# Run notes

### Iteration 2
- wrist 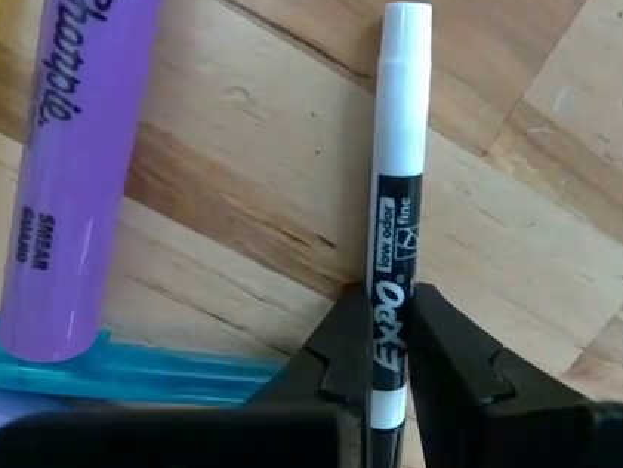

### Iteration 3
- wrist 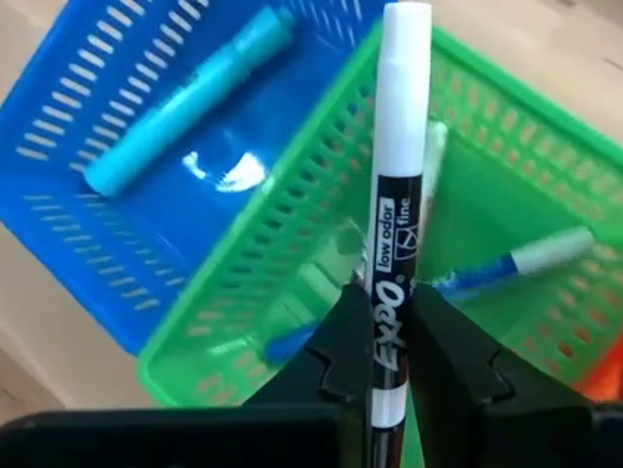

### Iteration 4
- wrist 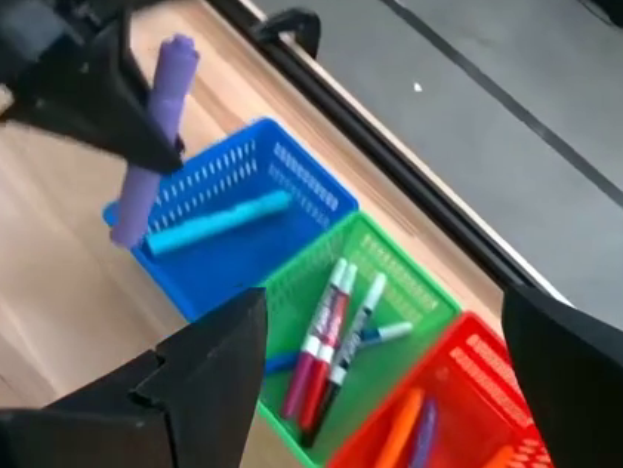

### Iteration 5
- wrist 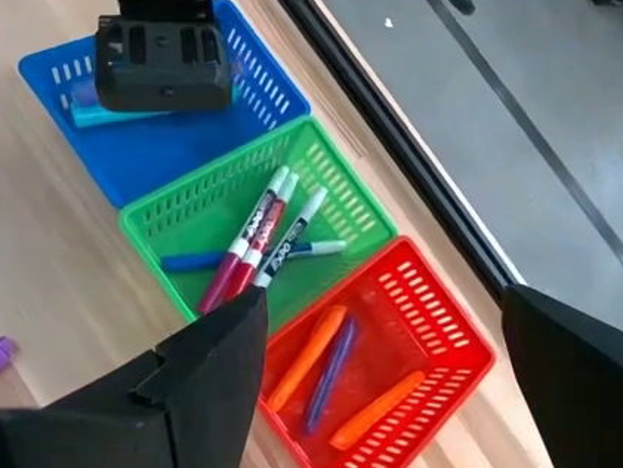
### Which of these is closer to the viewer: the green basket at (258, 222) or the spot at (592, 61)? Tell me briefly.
The green basket at (258, 222), I think.

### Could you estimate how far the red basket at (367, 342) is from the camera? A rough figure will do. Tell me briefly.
Roughly 365 mm from the viewpoint.

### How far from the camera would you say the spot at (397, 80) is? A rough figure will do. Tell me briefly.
1621 mm.

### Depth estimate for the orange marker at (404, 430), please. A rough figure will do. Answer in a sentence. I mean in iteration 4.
That's 338 mm.

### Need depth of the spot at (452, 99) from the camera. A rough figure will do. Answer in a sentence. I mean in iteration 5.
It's 1676 mm away.

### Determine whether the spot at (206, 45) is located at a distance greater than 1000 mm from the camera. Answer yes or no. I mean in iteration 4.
No.

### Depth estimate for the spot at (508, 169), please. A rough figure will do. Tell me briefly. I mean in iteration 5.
Around 1650 mm.

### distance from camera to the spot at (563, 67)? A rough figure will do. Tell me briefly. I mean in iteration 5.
Estimated at 1949 mm.

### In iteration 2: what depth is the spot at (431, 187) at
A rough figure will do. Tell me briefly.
96 mm, roughly.

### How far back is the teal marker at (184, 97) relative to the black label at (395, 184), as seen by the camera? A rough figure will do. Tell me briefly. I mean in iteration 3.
Around 131 mm, I think.

